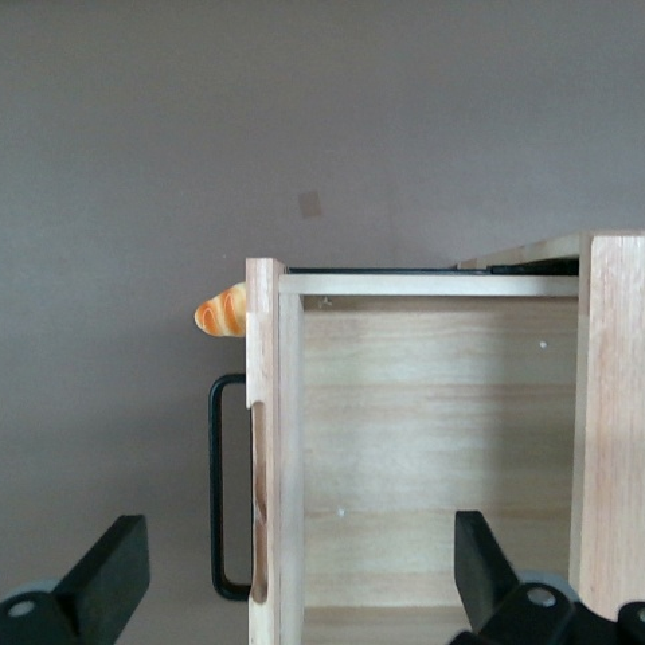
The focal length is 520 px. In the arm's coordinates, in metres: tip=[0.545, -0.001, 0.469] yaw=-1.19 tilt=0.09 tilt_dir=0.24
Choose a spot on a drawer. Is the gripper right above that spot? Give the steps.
Drawer: at (440, 444)
Spot straight below the gripper: (315, 372)
Gap right in the image ≈ 0.101 m
Gap up in the image ≈ -0.061 m
Image right, in the arm's axes = (cos(yaw), sin(yaw)) = (cos(-1.19), sin(-1.19)) = (0.372, -0.928)
Image up, in the arm's axes = (-sin(yaw), cos(yaw)) = (0.928, 0.372)
Move = gap right · image right + gap up · image up = 0.101 · (0.372, -0.928) + (-0.061) · (0.928, 0.372) = (-0.019, -0.116) m
New position = tip + move = (0.545, -0.001) + (-0.019, -0.116) = (0.526, -0.117) m
Distance to move = √((-0.019)² + (-0.116)²) = 0.118 m
Lined up (within 0.02 m)? 0.118 ≥ 0.02, so no
